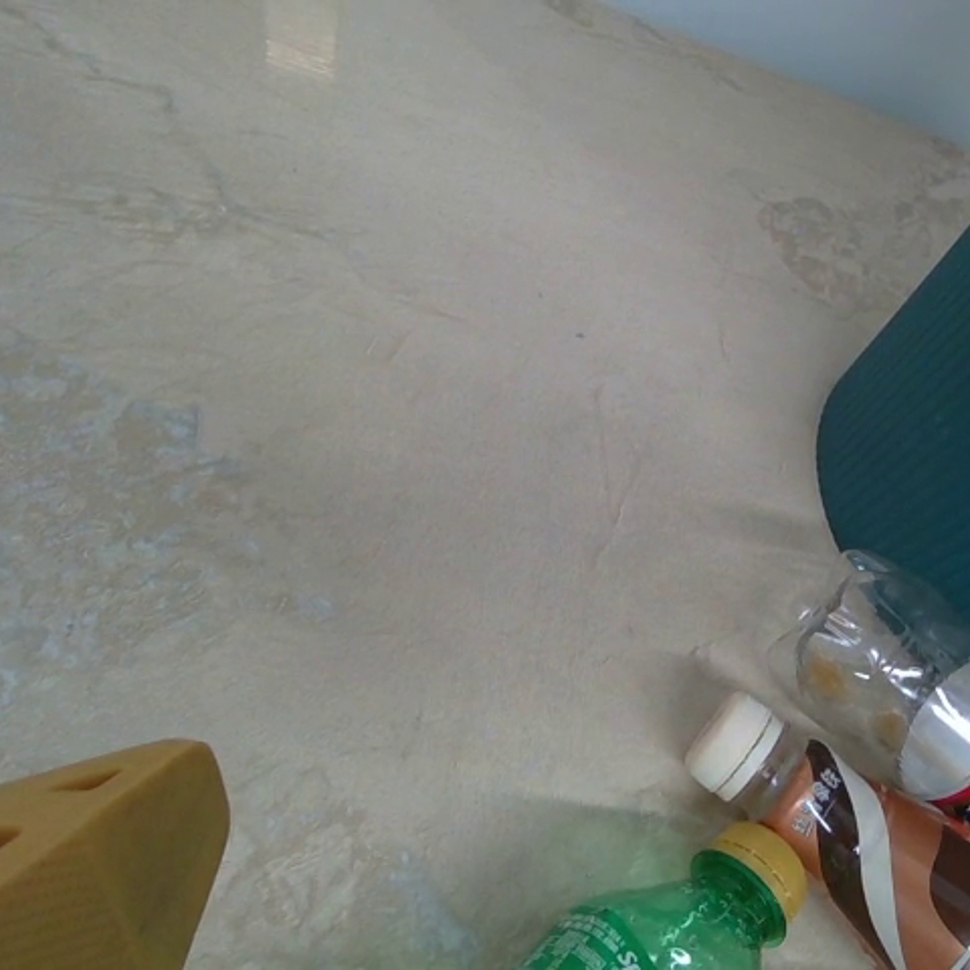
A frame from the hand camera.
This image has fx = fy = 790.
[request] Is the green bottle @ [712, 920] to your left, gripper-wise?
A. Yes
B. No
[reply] B
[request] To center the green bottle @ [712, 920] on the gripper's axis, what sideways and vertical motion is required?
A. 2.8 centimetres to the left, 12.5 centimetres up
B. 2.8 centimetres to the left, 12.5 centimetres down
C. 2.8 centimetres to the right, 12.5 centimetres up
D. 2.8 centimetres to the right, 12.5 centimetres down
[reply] D
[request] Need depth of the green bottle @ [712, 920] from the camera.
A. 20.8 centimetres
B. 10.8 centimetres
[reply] A
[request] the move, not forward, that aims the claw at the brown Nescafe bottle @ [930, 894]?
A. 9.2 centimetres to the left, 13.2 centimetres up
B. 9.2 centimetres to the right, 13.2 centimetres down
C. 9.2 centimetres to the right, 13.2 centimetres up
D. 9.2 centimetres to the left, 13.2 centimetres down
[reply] B
